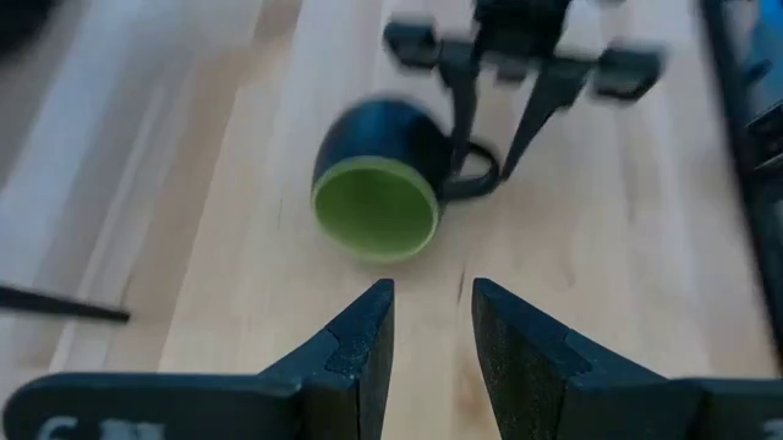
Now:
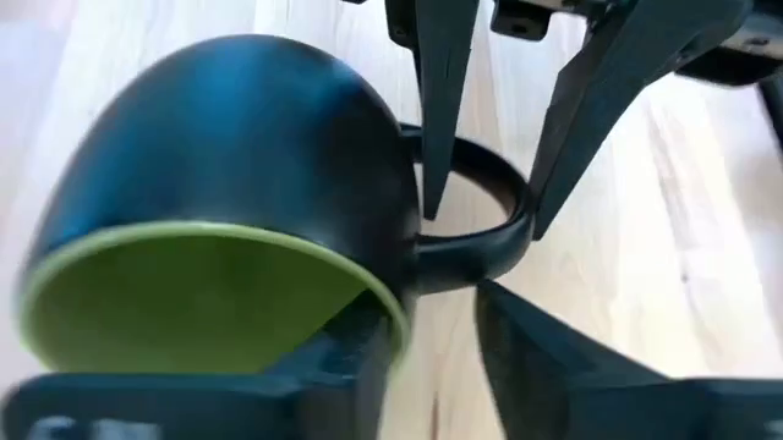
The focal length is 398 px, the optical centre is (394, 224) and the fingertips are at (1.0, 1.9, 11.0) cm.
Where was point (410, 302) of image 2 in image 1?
[443, 208]
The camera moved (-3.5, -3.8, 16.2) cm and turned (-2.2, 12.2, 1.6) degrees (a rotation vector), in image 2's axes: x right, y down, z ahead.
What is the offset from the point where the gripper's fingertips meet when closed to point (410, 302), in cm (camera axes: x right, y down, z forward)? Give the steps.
In image 1: (443, 208)
Lens distortion: small
Without the rotation = (443, 208) rotated by (2.2, -12.2, -1.6) degrees = (357, 193)
Shift in y = 193 - 302 = -109 px
Pixels from centre = 193 - 224 = -31 px
Depth = (focal length * move down - pixels from centre * move ahead) / shift = (398 * (-3.8) - (-31) * 16.2) / (-109) = (-1512.4 - (-502.2)) / (-109) = -1010.2 / (-109) = 9.3 cm
Right of the camera = (x - centre x) * depth / focal length = (410 - 394) * 9.3 / 398 = 0.4 cm
Down from the camera = (y - centre y) * depth / focal length = (302 - 224) * 9.3 / 398 = 1.8 cm
From the fingertips = (right, down, depth) - fingertips = (0.4, 1.8, 9.3) - (1.0, 1.9, 11.0) = (-0.6, -0.1, -1.7) cm
Between the fingers? yes
